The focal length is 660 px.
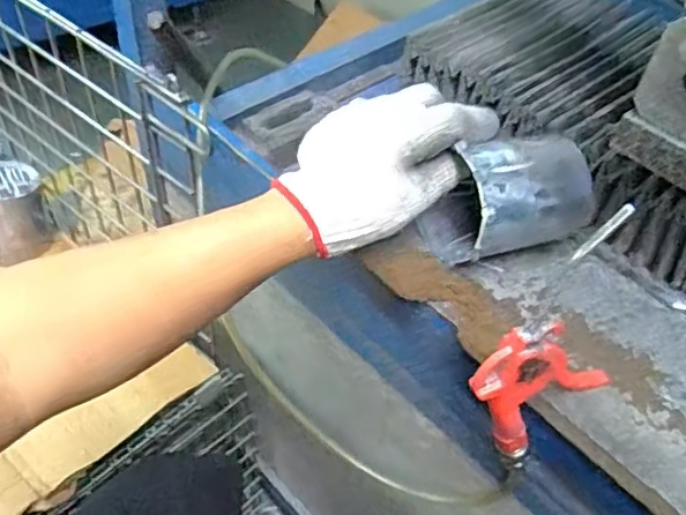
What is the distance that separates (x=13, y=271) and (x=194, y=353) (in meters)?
0.443

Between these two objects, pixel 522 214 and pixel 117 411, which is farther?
pixel 117 411

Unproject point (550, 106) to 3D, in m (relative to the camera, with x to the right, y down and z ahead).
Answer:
(0.181, -0.132, 0.577)

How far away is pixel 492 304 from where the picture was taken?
507 mm

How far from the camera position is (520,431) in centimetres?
44.4

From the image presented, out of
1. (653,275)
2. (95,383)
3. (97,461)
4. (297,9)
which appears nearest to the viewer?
(95,383)

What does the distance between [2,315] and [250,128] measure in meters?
0.458

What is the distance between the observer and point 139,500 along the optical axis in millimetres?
667

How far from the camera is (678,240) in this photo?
1.718 feet

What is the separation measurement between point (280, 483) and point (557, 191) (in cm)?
76.5

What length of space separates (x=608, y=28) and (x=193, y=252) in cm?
49.3

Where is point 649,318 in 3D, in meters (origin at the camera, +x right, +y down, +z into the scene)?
(0.244, 0.048, 0.525)

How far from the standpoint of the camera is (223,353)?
0.905 metres

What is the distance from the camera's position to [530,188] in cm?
48.6

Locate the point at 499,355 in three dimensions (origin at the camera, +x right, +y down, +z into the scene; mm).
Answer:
(90, 56, 377)

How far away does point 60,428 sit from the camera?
0.743 m

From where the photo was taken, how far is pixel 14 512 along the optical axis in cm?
67.5

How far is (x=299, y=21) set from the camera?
2.410 meters

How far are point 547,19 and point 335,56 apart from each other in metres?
0.327

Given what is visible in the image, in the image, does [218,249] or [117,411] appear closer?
[218,249]

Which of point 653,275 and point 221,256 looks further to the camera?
point 653,275

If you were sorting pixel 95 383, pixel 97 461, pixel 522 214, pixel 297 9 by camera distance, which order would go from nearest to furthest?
pixel 95 383, pixel 522 214, pixel 97 461, pixel 297 9
